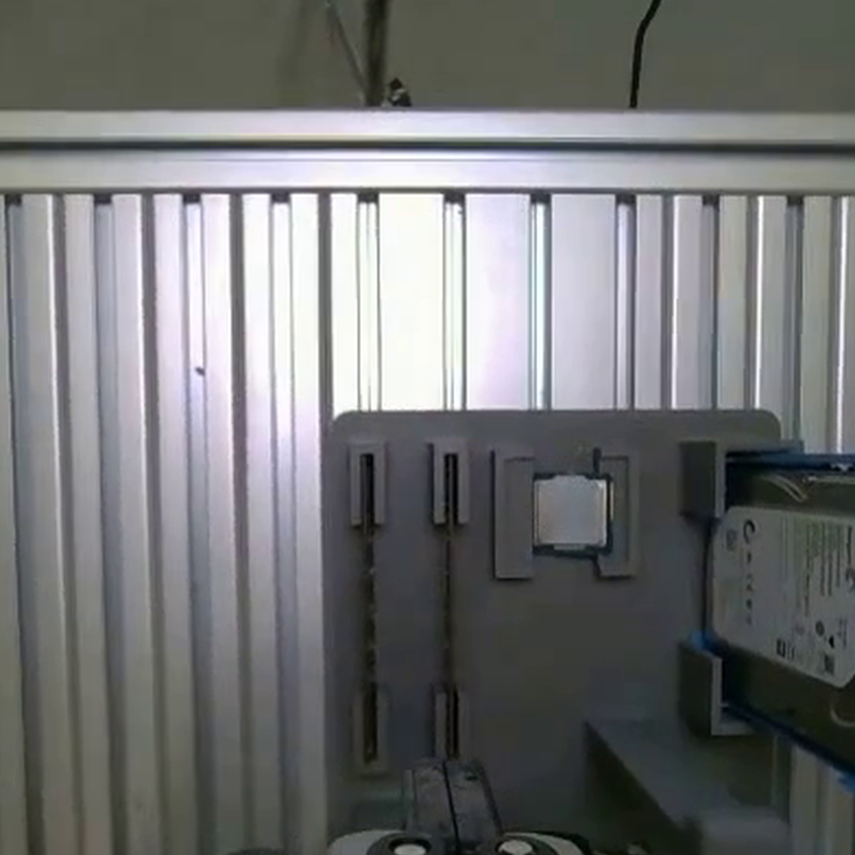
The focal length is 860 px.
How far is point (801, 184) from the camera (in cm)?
39.3
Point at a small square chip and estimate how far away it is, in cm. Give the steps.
Position in the image: (566, 515)
Edges: (533, 512), (609, 512)
Span in pixels = 609 - 533 = 76 px
True span ≈ 3.4 cm
Depth = focal length · true span / span in pixels = 860 · 3.4 / 76 = 38.5 cm
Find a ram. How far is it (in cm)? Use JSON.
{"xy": [446, 607], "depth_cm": 39.2}
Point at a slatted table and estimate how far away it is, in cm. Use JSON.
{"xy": [121, 533], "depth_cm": 39.6}
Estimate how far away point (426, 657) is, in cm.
39.5
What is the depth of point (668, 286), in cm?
39.5
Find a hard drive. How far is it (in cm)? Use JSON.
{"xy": [827, 618], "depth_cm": 29.7}
